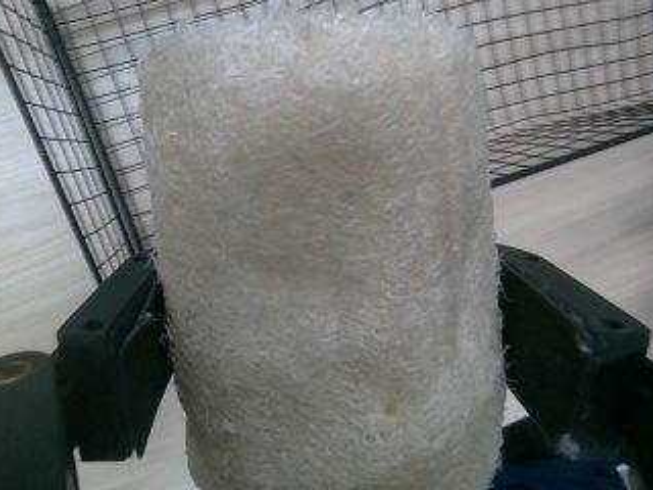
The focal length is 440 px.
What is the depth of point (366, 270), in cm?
6.6
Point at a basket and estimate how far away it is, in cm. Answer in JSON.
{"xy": [600, 66], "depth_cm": 28.6}
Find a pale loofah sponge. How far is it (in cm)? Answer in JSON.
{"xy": [313, 109], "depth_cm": 6.0}
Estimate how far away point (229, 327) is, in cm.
7.0
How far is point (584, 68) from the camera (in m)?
0.284
